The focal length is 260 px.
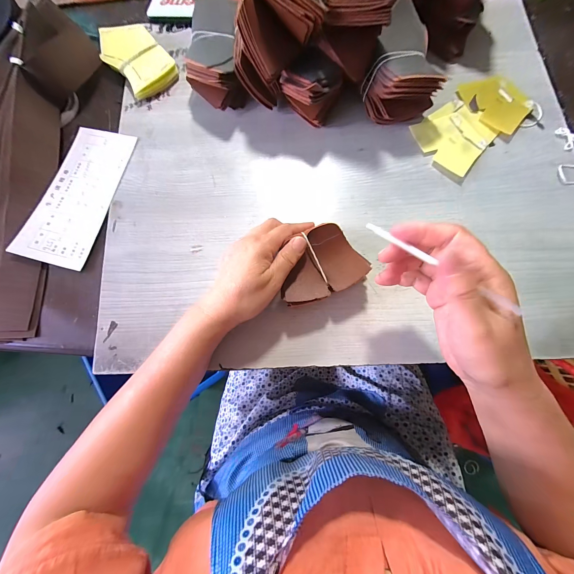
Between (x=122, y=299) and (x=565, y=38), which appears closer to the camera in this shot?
(x=122, y=299)

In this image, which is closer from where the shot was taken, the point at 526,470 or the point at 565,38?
the point at 526,470

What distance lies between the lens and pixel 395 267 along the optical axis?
0.23 m

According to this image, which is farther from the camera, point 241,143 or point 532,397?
point 241,143

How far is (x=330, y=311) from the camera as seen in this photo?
0.31 meters

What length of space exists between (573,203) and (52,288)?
0.69m

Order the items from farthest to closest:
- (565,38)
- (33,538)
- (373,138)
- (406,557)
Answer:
(565,38)
(373,138)
(33,538)
(406,557)

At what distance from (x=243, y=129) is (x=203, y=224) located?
6.16 inches

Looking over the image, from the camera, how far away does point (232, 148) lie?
0.37 m

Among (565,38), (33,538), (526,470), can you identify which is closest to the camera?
(33,538)

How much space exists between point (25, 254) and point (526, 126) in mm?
702

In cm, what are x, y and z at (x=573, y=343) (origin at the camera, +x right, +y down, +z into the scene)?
(32.5, 6.4, 29.4)

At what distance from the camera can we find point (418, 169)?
13.95 inches

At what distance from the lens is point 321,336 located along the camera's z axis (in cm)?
30.4

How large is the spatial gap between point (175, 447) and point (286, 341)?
3.317ft

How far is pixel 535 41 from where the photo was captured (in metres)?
0.41

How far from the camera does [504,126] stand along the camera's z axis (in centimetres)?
36.1

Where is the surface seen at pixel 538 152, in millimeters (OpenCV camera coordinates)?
(344, -184, 357)

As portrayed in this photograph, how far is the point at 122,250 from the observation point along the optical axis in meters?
0.35

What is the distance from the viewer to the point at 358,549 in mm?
179

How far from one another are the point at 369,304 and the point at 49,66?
558 millimetres

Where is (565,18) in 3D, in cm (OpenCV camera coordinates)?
(46.0, -44.3, 42.9)

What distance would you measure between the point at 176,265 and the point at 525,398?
36.2 cm
